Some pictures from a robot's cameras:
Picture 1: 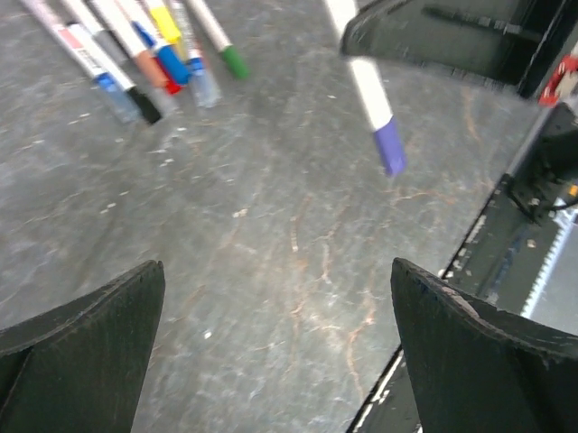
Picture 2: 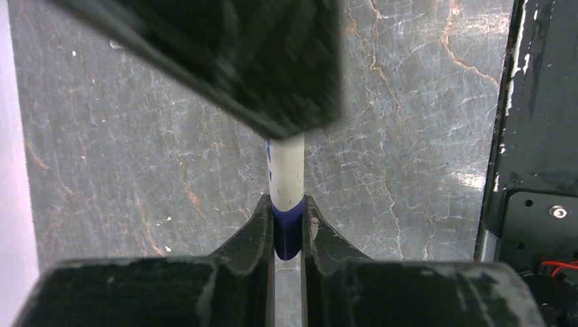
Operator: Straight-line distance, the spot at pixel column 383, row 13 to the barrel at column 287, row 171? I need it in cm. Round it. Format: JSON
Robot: {"estimate_cm": 25}
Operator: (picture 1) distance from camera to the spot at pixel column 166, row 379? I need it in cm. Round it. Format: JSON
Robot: {"estimate_cm": 31}
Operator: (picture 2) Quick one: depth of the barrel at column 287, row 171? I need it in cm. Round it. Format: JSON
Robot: {"estimate_cm": 10}
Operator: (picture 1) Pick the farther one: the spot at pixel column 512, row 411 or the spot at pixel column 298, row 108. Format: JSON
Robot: {"estimate": "spot at pixel column 298, row 108"}
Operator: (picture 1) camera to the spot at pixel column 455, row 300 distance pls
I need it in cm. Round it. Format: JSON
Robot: {"estimate_cm": 10}
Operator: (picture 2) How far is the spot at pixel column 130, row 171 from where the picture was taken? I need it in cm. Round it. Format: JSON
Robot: {"estimate_cm": 43}
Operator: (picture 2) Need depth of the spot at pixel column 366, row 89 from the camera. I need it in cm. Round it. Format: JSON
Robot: {"estimate_cm": 30}
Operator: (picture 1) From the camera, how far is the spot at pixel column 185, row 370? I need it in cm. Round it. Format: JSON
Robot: {"estimate_cm": 31}
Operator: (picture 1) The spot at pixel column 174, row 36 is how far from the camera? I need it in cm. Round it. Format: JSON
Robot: {"estimate_cm": 34}
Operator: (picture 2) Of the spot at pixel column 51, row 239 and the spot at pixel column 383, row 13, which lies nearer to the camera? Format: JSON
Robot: {"estimate": "spot at pixel column 383, row 13"}
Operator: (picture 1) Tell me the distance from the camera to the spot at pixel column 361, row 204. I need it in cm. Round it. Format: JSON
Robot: {"estimate_cm": 41}
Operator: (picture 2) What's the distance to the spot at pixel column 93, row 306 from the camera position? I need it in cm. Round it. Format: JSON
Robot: {"estimate_cm": 3}
